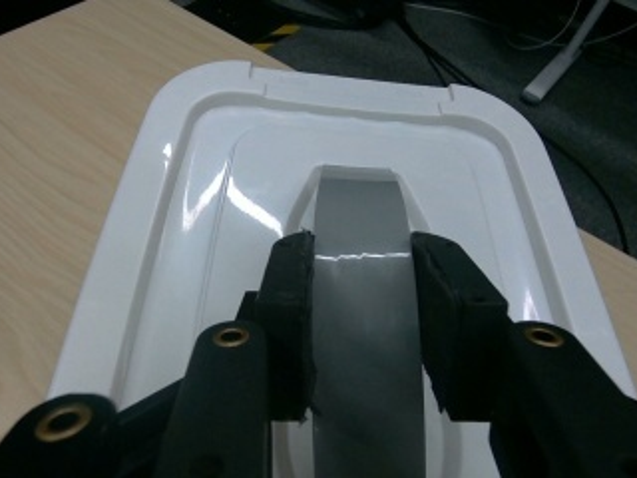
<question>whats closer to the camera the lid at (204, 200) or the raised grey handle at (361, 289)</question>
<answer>raised grey handle</answer>
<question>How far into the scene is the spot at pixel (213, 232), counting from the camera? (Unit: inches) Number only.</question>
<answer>6.3</answer>
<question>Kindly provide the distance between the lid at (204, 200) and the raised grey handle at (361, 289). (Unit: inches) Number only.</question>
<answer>3.7</answer>
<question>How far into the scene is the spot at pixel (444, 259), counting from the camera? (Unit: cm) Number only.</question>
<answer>8.9</answer>
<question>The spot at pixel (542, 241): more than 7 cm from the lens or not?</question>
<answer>yes</answer>
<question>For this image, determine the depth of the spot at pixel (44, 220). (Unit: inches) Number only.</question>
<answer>12.4</answer>
